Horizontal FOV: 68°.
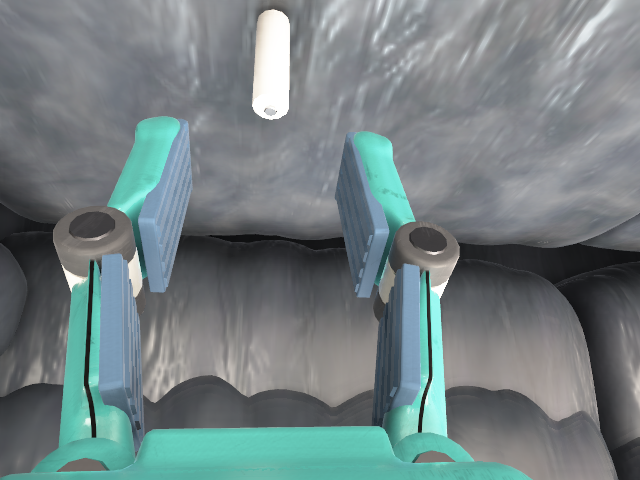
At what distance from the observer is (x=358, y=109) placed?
25.7cm

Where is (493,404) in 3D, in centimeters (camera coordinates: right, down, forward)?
(13.2, 12.5, 36.3)

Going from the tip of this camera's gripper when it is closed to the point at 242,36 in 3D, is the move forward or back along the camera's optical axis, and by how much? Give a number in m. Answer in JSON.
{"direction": "forward", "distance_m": 0.079}

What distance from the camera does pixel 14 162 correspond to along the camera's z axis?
294mm

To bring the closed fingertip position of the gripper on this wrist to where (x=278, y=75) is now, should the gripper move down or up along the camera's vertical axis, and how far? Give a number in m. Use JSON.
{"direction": "up", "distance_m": 0.048}

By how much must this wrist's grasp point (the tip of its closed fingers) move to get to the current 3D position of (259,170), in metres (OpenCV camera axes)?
(-0.024, -0.030, 0.170)

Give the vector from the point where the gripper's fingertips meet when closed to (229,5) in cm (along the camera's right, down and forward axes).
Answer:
(-2.3, -8.3, 6.5)

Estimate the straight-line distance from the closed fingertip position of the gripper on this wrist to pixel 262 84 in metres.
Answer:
0.063

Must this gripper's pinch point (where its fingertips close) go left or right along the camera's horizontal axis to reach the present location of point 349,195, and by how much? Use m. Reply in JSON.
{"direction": "right", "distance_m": 0.023}

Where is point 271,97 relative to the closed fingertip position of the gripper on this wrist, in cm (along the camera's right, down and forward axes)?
(-0.3, -3.8, 4.3)

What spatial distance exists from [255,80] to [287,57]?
1.8 cm

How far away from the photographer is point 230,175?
0.312m

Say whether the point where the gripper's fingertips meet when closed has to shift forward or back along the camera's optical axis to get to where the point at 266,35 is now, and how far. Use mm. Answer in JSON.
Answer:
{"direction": "forward", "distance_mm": 57}

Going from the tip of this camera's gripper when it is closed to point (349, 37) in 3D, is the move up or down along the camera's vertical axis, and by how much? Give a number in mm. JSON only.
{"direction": "up", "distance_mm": 77}

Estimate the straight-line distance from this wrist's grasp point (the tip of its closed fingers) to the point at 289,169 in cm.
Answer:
17.4

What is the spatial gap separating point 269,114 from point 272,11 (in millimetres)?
49

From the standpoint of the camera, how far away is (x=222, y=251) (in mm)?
403

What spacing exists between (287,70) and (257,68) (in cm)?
1.2

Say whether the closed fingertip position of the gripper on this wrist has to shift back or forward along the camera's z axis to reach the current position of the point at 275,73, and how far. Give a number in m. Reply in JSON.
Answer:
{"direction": "forward", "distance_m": 0.048}

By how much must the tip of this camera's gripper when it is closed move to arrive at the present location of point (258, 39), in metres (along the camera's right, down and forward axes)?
(-0.010, -0.067, 0.059)
